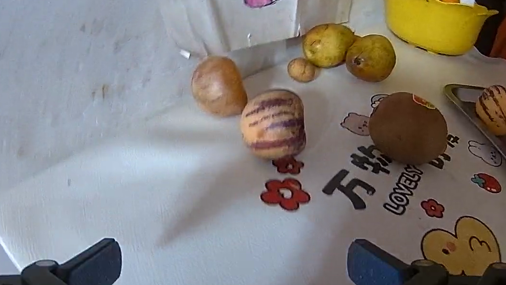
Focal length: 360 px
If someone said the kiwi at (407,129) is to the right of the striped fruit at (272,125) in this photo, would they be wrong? no
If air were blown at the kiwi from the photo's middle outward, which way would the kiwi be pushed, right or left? right
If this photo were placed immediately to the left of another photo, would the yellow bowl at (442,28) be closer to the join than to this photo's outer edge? yes
